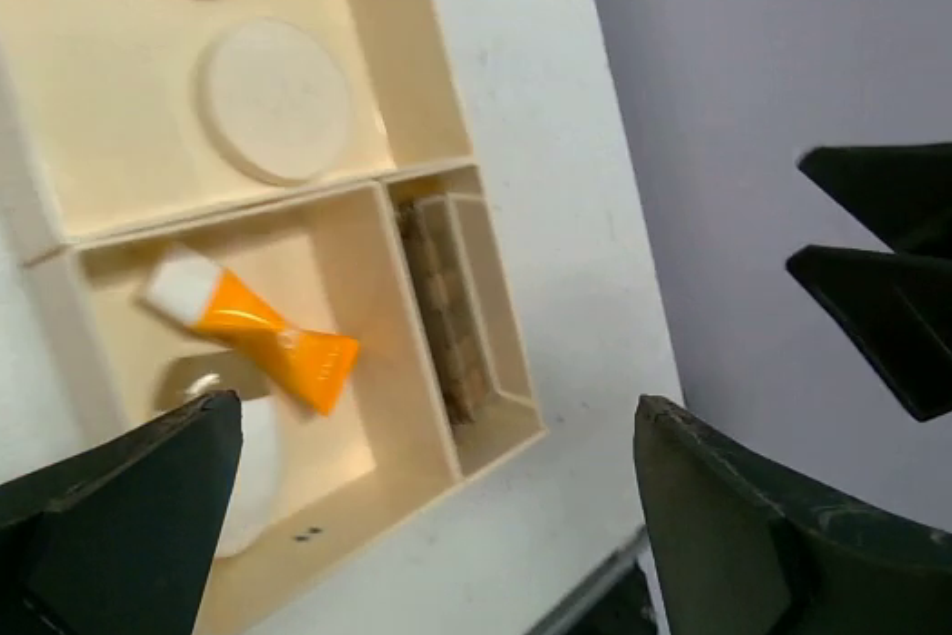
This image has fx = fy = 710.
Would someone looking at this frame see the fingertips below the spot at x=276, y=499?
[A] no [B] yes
[A]
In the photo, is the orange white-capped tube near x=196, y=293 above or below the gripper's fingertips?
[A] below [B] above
[B]
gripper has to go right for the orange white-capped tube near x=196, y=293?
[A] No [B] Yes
[A]
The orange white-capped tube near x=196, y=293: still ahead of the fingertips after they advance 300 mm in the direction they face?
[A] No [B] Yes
[A]
